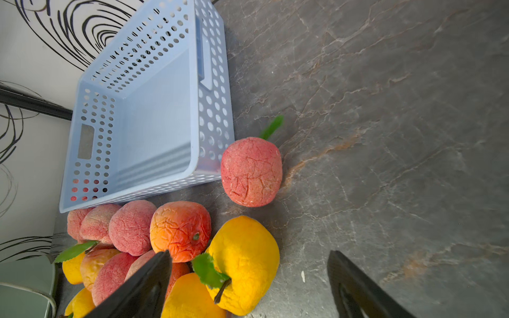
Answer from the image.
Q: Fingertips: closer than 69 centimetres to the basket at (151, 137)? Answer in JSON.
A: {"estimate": true}
